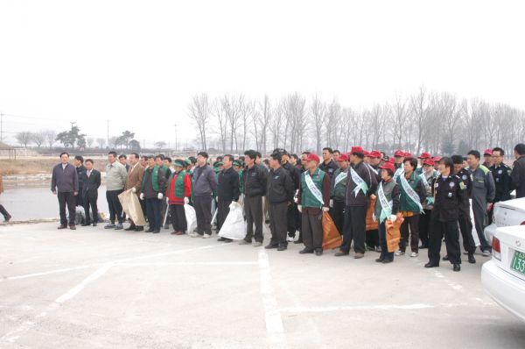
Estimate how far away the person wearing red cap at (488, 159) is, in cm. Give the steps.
Endpoints: (487, 148), (487, 168)
Physical size ~ 39.4 cm
Apparent size = 168 - 148 = 20 px
Focal length ~ 440 px
Distance from the camera = focal length * physical size / apparent size = 440 * 39.4 / 20 = 866.8 cm
